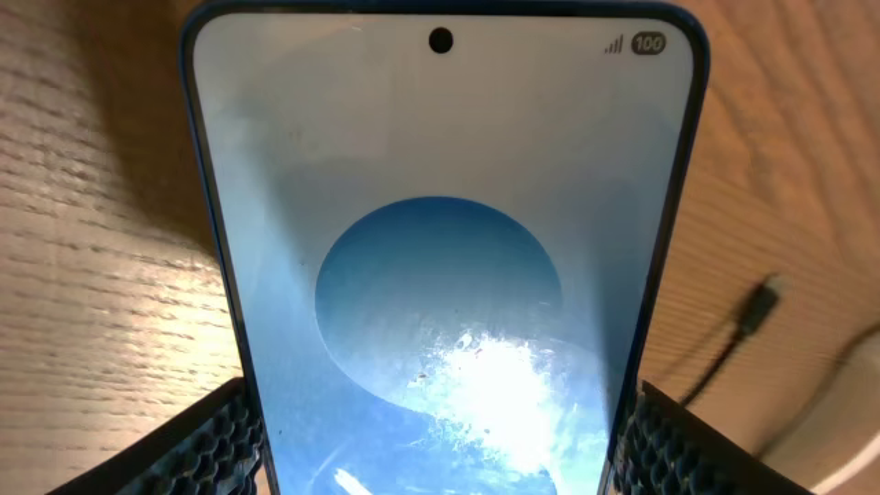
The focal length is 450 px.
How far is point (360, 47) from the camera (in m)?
0.063
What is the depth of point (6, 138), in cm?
7.7
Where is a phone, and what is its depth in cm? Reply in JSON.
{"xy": [444, 142], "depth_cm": 6.8}
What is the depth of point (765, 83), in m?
0.140
